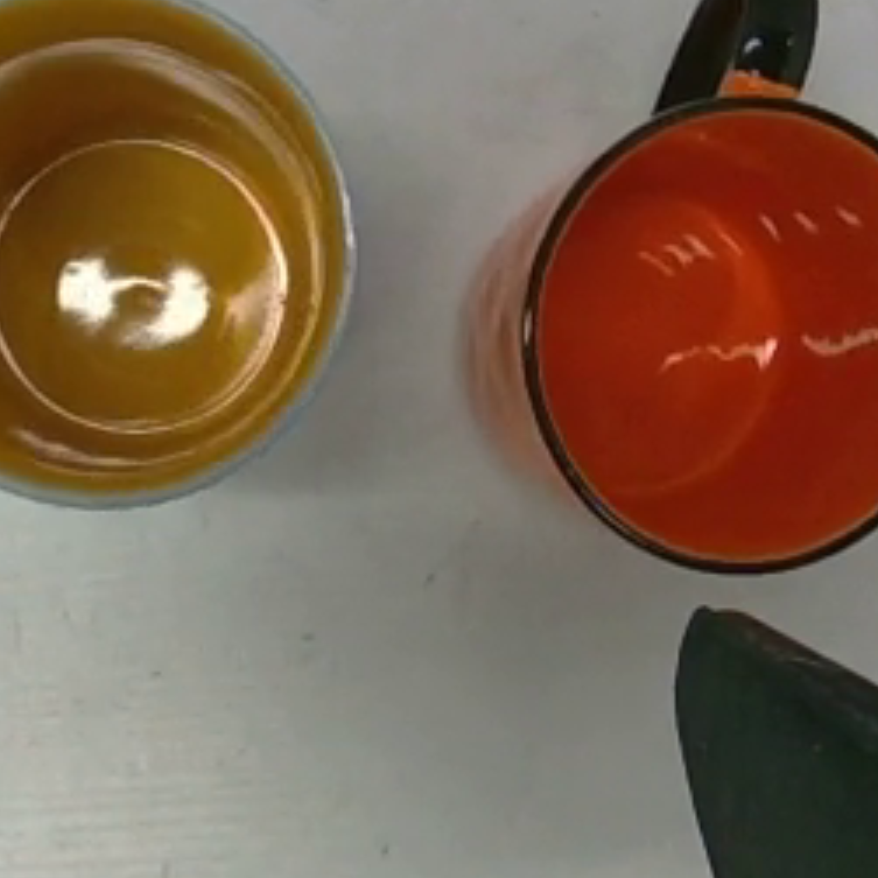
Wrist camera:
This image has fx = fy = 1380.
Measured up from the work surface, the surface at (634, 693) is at 0.0 centimetres.
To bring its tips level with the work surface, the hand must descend 18.8 centimetres.
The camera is 33.6 centimetres above the work surface.
